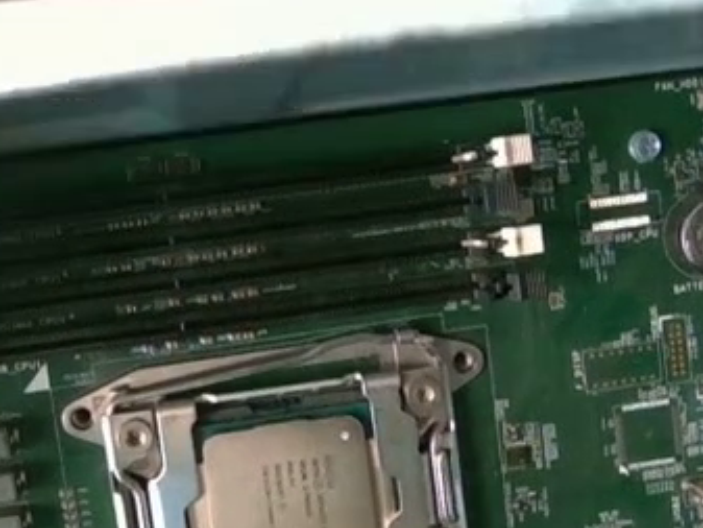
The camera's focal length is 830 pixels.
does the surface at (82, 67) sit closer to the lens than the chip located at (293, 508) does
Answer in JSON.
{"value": true}
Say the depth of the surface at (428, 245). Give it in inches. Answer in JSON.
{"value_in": 7.9}
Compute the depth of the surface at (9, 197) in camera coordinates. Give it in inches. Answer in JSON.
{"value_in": 7.4}
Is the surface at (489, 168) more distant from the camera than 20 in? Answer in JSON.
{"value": false}
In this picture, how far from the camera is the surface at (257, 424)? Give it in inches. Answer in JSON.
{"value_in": 7.6}
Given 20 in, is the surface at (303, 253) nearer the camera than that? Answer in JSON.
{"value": true}
